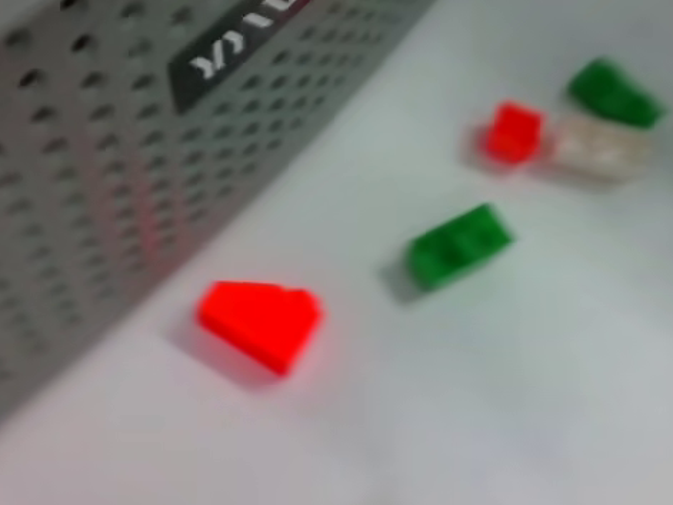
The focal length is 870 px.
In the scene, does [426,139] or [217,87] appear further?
[426,139]

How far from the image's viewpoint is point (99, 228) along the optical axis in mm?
193

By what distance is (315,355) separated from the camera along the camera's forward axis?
26.4 centimetres

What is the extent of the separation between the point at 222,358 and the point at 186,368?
0.035 feet

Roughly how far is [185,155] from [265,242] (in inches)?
3.07

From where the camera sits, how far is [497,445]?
0.259 meters

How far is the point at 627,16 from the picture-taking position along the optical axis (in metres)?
0.335

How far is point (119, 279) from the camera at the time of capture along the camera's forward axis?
22.3 cm

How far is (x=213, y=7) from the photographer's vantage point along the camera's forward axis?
0.544ft

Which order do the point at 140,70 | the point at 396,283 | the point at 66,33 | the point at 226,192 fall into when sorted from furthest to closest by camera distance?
the point at 396,283 > the point at 226,192 > the point at 140,70 > the point at 66,33

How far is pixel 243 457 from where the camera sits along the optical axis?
0.818 ft

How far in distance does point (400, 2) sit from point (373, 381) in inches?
4.55

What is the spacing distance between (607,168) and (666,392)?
77mm

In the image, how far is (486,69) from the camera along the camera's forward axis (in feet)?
1.037

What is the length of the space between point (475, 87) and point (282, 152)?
90 millimetres

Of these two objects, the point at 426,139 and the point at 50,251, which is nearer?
the point at 50,251

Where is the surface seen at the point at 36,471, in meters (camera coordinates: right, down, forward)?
(-0.081, 0.059, 0.242)

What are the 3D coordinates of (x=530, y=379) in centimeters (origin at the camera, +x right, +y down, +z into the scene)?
(6.0, 3.9, 26.9)

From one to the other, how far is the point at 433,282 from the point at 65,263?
116mm

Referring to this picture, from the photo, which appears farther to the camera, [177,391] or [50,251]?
[177,391]

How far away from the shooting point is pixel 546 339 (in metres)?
0.275

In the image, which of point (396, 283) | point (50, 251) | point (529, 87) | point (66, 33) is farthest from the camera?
point (529, 87)

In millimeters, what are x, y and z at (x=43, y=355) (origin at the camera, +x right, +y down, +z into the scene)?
(-73, 26, 222)
